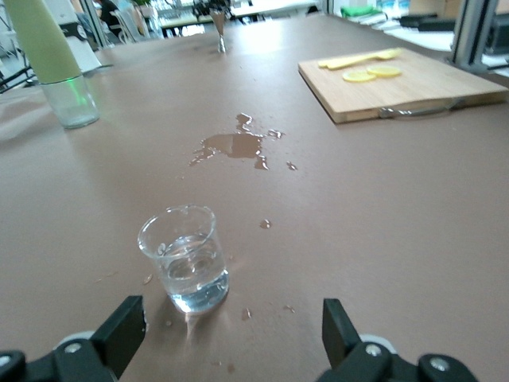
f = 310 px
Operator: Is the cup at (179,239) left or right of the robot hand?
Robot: left
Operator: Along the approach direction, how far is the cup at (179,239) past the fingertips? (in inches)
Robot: 3.3
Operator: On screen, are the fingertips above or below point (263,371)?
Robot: above
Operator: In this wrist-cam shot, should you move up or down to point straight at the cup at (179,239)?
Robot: up
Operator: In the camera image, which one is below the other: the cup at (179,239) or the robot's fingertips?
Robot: the robot's fingertips
